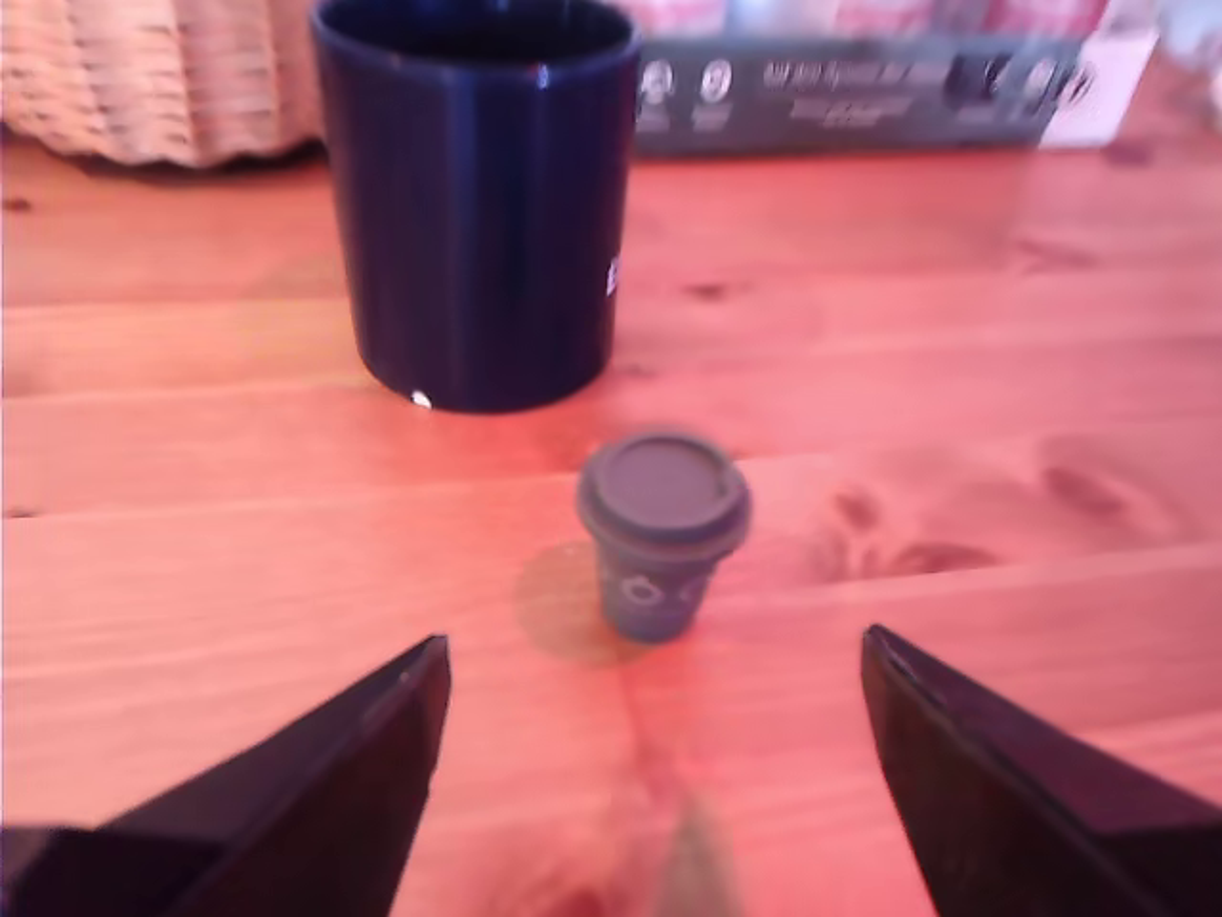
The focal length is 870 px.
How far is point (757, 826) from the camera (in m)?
0.166
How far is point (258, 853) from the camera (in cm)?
8.1
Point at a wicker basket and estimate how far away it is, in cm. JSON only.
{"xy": [153, 75], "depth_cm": 30.0}
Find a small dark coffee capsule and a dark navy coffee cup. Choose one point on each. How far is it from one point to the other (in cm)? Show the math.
Small dark coffee capsule: at (661, 532), depth ~ 16.5 cm
Dark navy coffee cup: at (478, 209), depth ~ 20.7 cm
Gap in the image plane ~ 8.4 cm
Depth gap = 20.7 - 16.5 = 4.2 cm
Distance = sqrt(gap in the image plane**2 + depth gap**2) = sqrt(8.4**2 + 4.2**2) = 9.4 cm
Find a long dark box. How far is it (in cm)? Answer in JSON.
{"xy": [862, 96], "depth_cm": 39.0}
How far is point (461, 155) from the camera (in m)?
0.198
